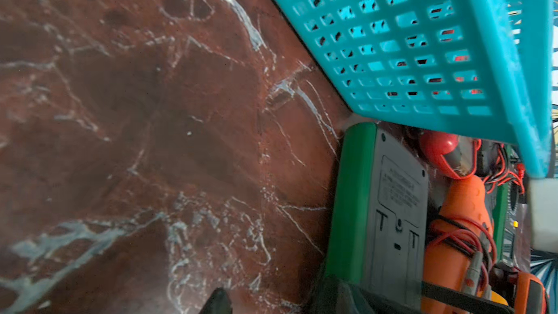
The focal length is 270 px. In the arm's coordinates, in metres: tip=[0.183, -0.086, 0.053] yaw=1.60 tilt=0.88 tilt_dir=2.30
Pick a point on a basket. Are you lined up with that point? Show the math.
Basket: pixel (410, 11)
Spot straight below the gripper: (217, 260)
Error right in the picture ≈ 0.042 m
Error up in the picture ≈ 0.100 m
Picture right, in the arm's axes = (cos(yaw), sin(yaw)) = (cos(1.60), sin(1.60)) = (-0.029, 1.000)
Picture up, in the arm's axes = (-sin(yaw), cos(yaw)) = (-1.000, -0.029)
Move = error right × picture right + error up × picture up = 0.042 × (-0.029, 1.000) + 0.100 × (-1.000, -0.029) = (-0.101, 0.039) m
Goal = tip + move = (0.183, -0.086) + (-0.101, 0.039) = (0.082, -0.047) m
Length of the move = √((-0.101)² + 0.039²) = 0.108 m
Lined up (within 0.02 m)? 0.108 ≥ 0.02, so no
